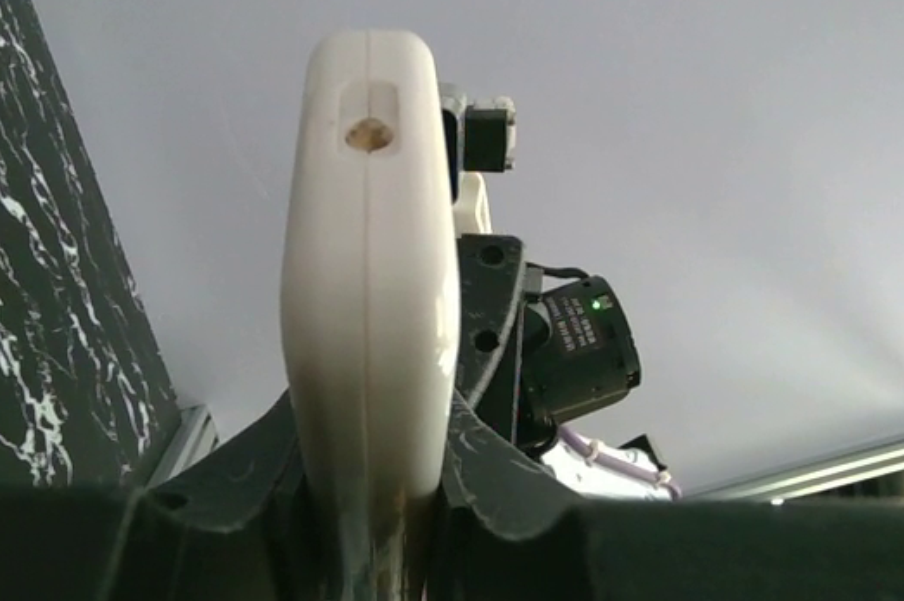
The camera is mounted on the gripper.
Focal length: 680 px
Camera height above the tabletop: 0.249 meters
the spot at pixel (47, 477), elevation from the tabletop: 0.000 meters
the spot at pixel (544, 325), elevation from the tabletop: 0.312 meters
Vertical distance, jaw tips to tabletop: 0.240 meters
